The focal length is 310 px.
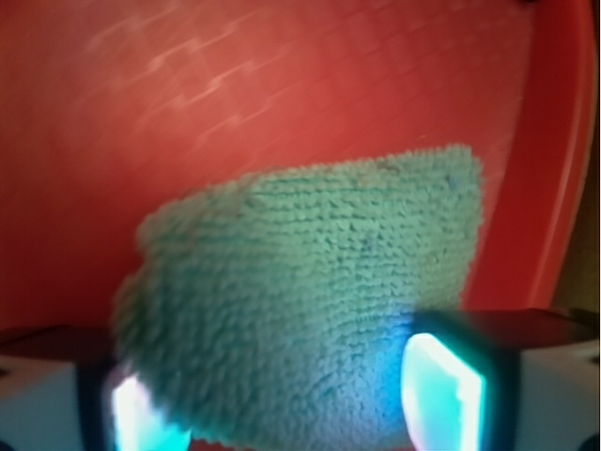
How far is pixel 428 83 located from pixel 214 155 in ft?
0.224

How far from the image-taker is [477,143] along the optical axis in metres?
0.099

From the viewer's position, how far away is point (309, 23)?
7.7cm

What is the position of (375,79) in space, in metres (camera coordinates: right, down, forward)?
(0.025, -0.042, 0.085)

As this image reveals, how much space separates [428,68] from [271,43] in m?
0.049

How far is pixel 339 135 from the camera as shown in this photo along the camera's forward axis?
0.083 meters

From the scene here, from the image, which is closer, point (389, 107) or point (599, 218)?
point (389, 107)

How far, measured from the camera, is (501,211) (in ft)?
0.333

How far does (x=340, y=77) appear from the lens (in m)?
0.082

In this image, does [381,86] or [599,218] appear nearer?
[381,86]

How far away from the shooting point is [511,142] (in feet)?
0.334

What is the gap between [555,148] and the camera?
3.68 inches

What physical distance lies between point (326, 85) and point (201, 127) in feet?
0.113

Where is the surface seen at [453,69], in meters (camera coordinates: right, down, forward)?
(0.053, -0.050, 0.093)

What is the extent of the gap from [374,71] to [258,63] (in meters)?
0.033

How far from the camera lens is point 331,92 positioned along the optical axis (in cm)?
8.1

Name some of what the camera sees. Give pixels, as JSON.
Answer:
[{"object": "blue cloth", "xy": [310, 292]}]
